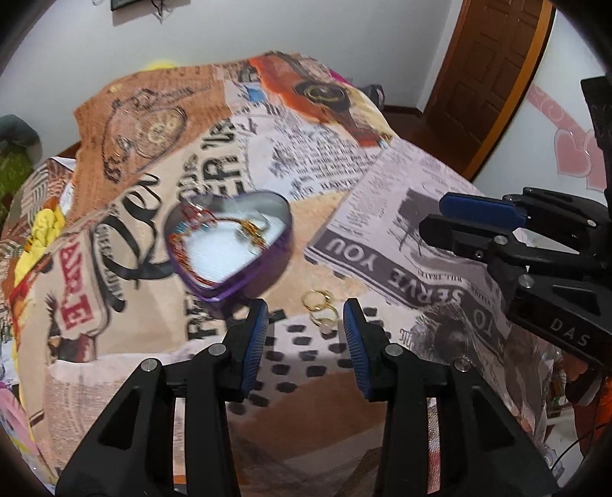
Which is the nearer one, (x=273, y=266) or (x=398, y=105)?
(x=273, y=266)

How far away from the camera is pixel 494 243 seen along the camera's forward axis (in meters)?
0.081

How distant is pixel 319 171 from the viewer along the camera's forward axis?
25.4 centimetres

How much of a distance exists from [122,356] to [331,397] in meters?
0.150

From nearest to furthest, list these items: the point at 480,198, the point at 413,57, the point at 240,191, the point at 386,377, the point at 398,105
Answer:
the point at 386,377
the point at 480,198
the point at 240,191
the point at 413,57
the point at 398,105

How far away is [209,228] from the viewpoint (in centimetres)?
17.0

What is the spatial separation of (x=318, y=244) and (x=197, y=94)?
460 millimetres

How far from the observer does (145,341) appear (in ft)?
0.448

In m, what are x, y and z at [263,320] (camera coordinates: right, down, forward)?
(-0.021, 0.036, 0.107)

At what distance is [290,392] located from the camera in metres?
0.117

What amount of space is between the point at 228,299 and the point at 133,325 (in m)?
0.102

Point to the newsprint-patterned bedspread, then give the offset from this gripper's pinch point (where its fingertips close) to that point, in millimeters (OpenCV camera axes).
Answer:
(382, 199), offset (79, -84, 103)

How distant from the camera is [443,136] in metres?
1.640

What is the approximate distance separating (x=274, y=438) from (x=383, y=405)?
0.211 ft

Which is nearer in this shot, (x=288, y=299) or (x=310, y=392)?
(x=310, y=392)

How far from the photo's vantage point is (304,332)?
14.5cm

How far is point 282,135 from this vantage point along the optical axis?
0.273 meters

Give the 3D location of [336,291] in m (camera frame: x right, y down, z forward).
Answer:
(0.022, 0.033, 0.170)
